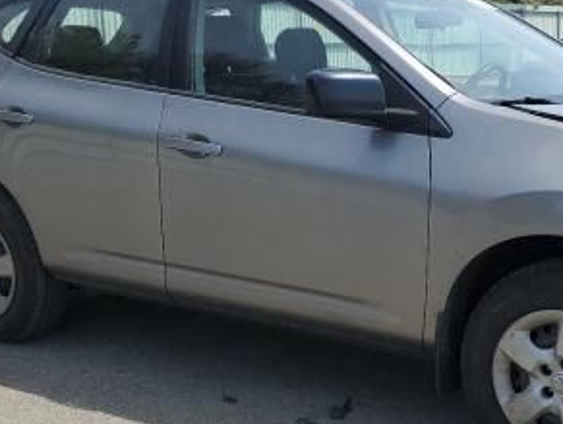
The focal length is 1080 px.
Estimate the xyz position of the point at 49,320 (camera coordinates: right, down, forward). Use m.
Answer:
(-1.12, 0.53, 5.40)

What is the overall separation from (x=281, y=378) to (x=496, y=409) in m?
1.36

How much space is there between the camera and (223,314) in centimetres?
462

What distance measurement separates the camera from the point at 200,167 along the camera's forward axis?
4.47m

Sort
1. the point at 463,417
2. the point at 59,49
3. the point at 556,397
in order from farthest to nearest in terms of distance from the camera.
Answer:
the point at 59,49 → the point at 463,417 → the point at 556,397

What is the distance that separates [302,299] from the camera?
426 centimetres

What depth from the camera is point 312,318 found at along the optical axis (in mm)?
4256

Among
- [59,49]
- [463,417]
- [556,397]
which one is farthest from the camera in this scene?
[59,49]

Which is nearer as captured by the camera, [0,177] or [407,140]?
[407,140]

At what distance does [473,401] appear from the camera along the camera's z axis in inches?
152

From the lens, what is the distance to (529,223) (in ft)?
11.8

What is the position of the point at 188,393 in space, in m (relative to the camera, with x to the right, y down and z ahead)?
(-0.40, 0.79, 4.75)

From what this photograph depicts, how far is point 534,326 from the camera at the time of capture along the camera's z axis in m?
3.64

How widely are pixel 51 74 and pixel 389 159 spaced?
1.95 metres

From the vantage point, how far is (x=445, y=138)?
152 inches

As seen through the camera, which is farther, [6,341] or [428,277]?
[6,341]

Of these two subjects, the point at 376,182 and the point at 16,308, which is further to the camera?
the point at 16,308

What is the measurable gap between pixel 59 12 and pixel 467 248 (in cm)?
253

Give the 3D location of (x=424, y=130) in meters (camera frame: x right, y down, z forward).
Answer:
(0.52, -0.30, 3.90)

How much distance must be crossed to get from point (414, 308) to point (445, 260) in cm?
24

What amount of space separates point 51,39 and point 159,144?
103 cm

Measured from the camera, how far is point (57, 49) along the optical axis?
5231 millimetres

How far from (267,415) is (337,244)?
0.85m
